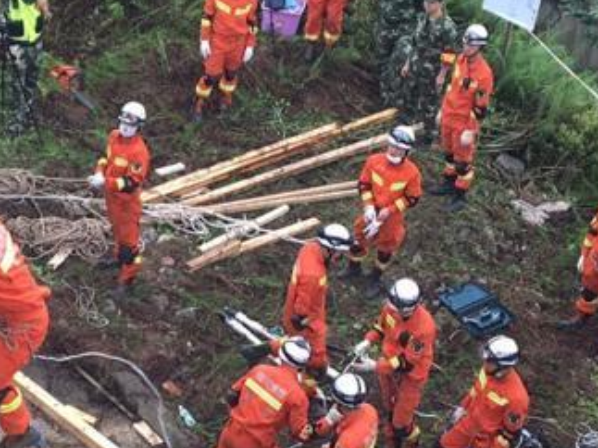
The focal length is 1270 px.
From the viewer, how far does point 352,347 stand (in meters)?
12.3

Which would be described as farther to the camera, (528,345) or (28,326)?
(528,345)

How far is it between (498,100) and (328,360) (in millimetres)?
5409

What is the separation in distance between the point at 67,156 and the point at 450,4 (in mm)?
5962

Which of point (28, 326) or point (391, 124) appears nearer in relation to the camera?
point (28, 326)

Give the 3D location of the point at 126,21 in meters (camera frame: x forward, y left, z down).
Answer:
(16.06, 2.17, -2.55)

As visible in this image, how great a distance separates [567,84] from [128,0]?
549cm

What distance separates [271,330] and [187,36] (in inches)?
205

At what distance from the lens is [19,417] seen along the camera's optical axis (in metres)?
8.82

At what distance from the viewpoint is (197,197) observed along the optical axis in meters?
13.4

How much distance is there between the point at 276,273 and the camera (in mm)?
12944

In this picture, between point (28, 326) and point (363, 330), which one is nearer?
point (28, 326)

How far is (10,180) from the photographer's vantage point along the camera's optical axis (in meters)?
13.0

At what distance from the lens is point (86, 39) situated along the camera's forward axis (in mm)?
15660

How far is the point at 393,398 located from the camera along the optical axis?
10.9m

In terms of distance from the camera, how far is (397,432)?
36.1ft

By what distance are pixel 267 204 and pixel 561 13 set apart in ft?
20.0

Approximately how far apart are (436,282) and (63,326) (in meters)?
3.96

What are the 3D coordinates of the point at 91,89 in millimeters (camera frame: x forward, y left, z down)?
(14869, 2428, -1575)

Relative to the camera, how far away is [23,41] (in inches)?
525

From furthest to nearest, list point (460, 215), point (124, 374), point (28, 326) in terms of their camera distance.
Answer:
point (460, 215) → point (124, 374) → point (28, 326)

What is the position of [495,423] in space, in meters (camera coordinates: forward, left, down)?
(10.21, -1.53, 1.57)

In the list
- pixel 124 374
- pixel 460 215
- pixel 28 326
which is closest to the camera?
pixel 28 326
